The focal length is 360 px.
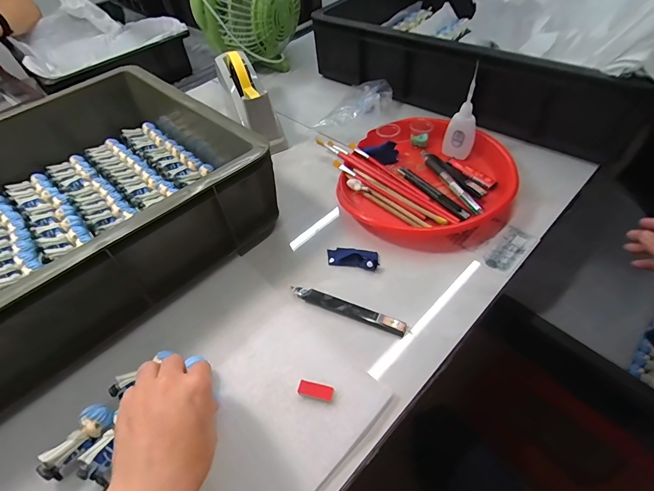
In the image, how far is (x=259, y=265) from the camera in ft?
1.502

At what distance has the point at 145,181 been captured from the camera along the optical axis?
1.837ft

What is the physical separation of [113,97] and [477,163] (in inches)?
25.88

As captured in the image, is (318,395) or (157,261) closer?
(318,395)

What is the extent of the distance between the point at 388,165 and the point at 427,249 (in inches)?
6.78

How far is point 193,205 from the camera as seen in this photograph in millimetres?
400

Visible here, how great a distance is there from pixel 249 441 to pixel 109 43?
3.300ft

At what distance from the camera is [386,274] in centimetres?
43.8

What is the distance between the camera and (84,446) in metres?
0.320

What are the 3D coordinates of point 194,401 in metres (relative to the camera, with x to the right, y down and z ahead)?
(-0.094, 0.112, 0.254)

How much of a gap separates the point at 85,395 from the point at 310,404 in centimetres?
23.5

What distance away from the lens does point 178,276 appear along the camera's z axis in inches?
17.46

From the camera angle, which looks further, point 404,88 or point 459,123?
point 404,88

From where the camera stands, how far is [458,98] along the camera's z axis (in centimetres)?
58.3

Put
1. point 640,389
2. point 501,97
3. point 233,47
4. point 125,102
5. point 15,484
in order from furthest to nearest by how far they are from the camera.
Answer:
point 233,47, point 125,102, point 501,97, point 640,389, point 15,484

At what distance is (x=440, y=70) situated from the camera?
591 mm

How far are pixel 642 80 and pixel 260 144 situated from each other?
0.468 meters

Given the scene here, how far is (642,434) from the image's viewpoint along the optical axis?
1.561ft

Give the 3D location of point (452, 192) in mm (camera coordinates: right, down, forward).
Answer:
(176, -75, 501)

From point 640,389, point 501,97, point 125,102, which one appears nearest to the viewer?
point 640,389

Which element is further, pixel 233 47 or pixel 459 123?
pixel 233 47

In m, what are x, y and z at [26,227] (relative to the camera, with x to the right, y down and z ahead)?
(-0.431, -0.025, 0.514)

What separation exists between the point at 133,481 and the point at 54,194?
1.683 ft
